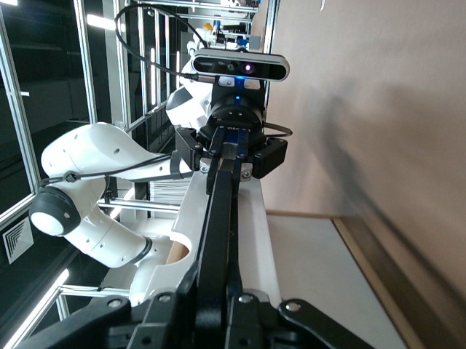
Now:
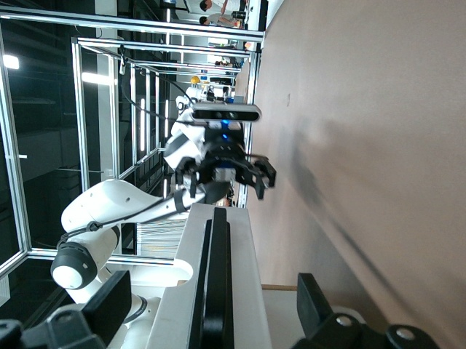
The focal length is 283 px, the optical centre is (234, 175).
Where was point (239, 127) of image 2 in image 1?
moved
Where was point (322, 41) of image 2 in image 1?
out of view
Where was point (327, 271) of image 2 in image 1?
[379, 187]
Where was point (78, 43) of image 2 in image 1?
out of view
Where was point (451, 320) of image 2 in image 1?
out of view
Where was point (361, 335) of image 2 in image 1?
on the gripper
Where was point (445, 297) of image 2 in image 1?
out of view
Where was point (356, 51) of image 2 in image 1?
out of view
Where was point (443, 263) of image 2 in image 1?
out of view
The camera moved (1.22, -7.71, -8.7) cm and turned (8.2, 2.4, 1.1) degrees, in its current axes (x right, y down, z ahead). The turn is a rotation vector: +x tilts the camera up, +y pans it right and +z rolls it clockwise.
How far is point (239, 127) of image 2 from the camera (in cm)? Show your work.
Same point in image 1: it moved, so can't triangulate
Depth by eye ~ 44.5 cm
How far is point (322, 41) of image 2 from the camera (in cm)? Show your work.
Same point in image 1: out of view, so can't triangulate
Depth by eye ~ 46.0 cm
